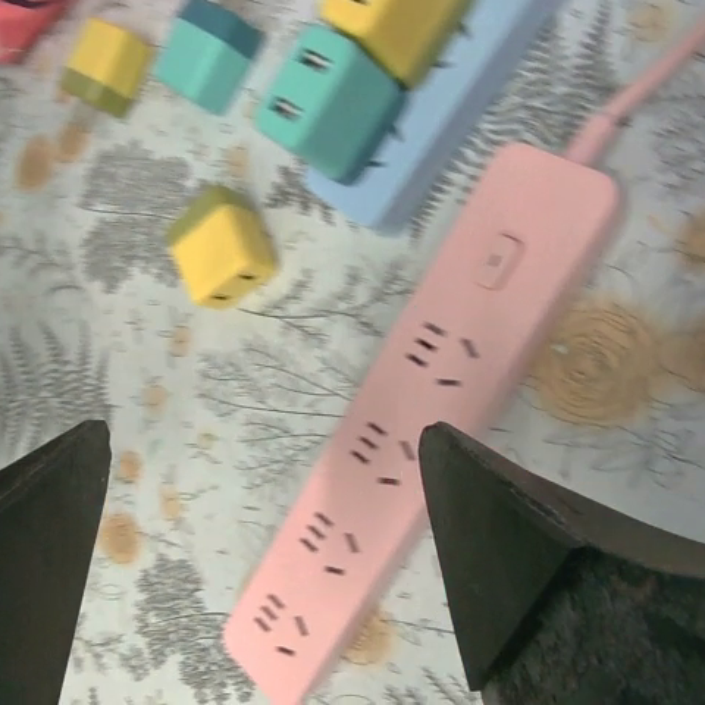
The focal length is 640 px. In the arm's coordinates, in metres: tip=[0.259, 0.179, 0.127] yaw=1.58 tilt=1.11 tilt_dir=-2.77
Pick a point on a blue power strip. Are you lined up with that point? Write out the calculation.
Blue power strip: pixel (450, 102)
Going straight down, the gripper lands at: (451, 435)
Offset right in the picture ≈ 0.014 m
Offset up in the picture ≈ 0.122 m
Picture right, in the arm's axes = (cos(yaw), sin(yaw)) = (cos(1.58), sin(1.58)) = (-0.009, 1.000)
Picture up, in the arm's axes = (-sin(yaw), cos(yaw)) = (-1.000, -0.009)
Move = offset right × picture right + offset up × picture up = 0.014 × (-0.009, 1.000) + 0.122 × (-1.000, -0.009) = (-0.122, 0.013) m
Goal = tip + move = (0.259, 0.179) + (-0.122, 0.013) = (0.137, 0.192) m
Distance to move = √((-0.122)² + 0.013²) = 0.123 m
Lined up (within 0.02 m)? 0.123 ≥ 0.02, so no
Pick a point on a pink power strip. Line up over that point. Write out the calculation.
Pink power strip: pixel (519, 253)
Going straight down, the gripper lands at: (451, 435)
Offset right in the picture ≈ 0.038 m
Offset up in the picture ≈ 0.059 m
Picture right, in the arm's axes = (cos(yaw), sin(yaw)) = (cos(1.58), sin(1.58)) = (-0.009, 1.000)
Picture up, in the arm's axes = (-sin(yaw), cos(yaw)) = (-1.000, -0.009)
Move = offset right × picture right + offset up × picture up = 0.038 × (-0.009, 1.000) + 0.059 × (-1.000, -0.009) = (-0.059, 0.037) m
Goal = tip + move = (0.259, 0.179) + (-0.059, 0.037) = (0.200, 0.216) m
Distance to move = √((-0.059)² + 0.037²) = 0.070 m
Lined up before moving (within 0.02 m)? 0.070 ≥ 0.02, so no
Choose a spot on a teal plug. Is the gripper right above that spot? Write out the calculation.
Teal plug: pixel (328, 110)
Going straight down, the gripper lands at: (451, 435)
Offset right in the picture ≈ -0.013 m
Offset up in the picture ≈ 0.109 m
Picture right, in the arm's axes = (cos(yaw), sin(yaw)) = (cos(1.58), sin(1.58)) = (-0.009, 1.000)
Picture up, in the arm's axes = (-sin(yaw), cos(yaw)) = (-1.000, -0.009)
Move = offset right × picture right + offset up × picture up = -0.013 × (-0.009, 1.000) + 0.109 × (-1.000, -0.009) = (-0.109, -0.014) m
Goal = tip + move = (0.259, 0.179) + (-0.109, -0.014) = (0.150, 0.165) m
Distance to move = √((-0.109)² + (-0.014)²) = 0.110 m
Lined up (within 0.02 m)? 0.110 ≥ 0.02, so no
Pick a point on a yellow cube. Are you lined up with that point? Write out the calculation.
Yellow cube: pixel (216, 238)
Going straight down, the gripper lands at: (451, 435)
Offset right in the picture ≈ -0.096 m
Offset up in the picture ≈ 0.090 m
Picture right, in the arm's axes = (cos(yaw), sin(yaw)) = (cos(1.58), sin(1.58)) = (-0.009, 1.000)
Picture up, in the arm's axes = (-sin(yaw), cos(yaw)) = (-1.000, -0.009)
Move = offset right × picture right + offset up × picture up = -0.096 × (-0.009, 1.000) + 0.090 × (-1.000, -0.009) = (-0.089, -0.097) m
Goal = tip + move = (0.259, 0.179) + (-0.089, -0.097) = (0.170, 0.082) m
Distance to move = √((-0.089)² + (-0.097)²) = 0.132 m
Lined up (within 0.02 m)? 0.132 ≥ 0.02, so no
